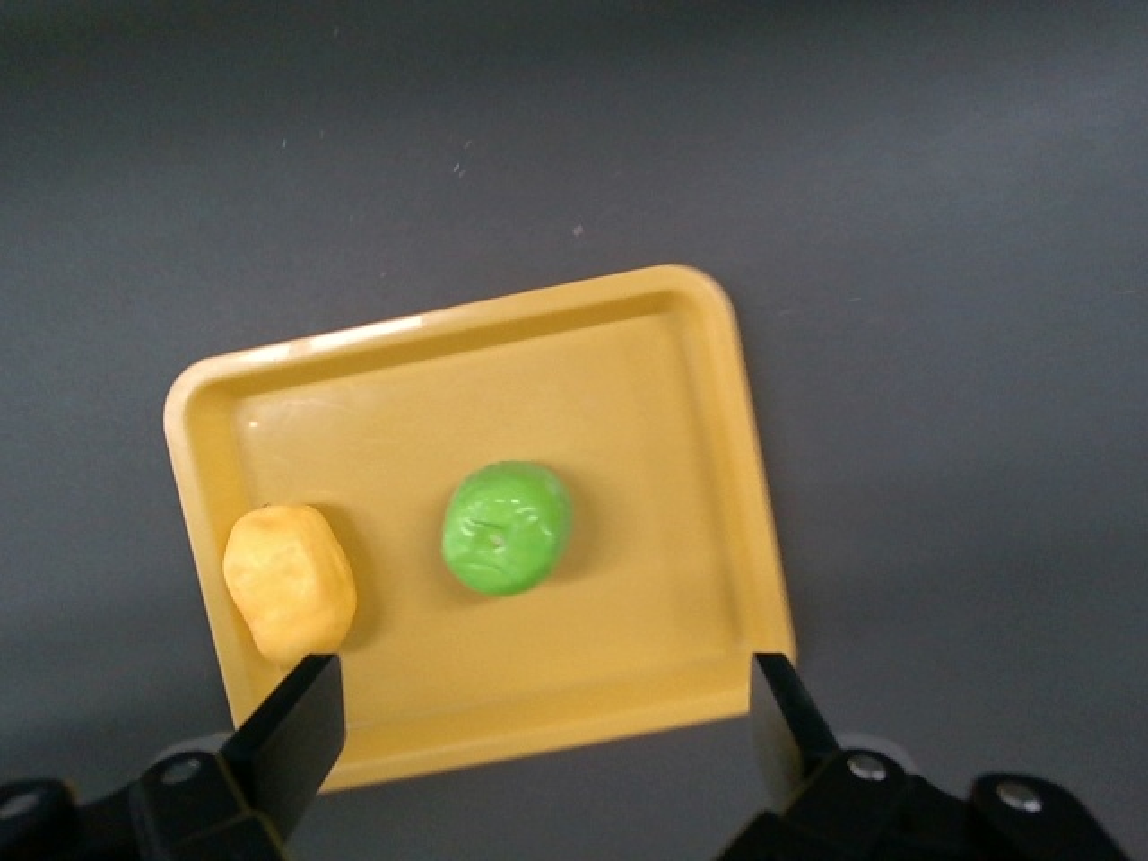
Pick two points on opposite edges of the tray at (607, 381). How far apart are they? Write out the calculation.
Physical span ≈ 25.8 cm
Opposite edges: (437, 311), (524, 753)
Span in pixels = sqrt((524 - 437)^2 + (753 - 311)^2) = 450 px
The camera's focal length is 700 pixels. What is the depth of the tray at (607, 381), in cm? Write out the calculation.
Depth = focal length * physical span / span in pixels = 700 * 25.8 / 450 = 40.1 cm
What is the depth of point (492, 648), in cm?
42.1
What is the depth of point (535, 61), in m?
0.405
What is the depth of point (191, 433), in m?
0.380
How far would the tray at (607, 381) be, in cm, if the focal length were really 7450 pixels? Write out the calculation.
Depth = focal length * physical span / span in pixels = 7450 * 25.8 / 450 = 427.1 cm
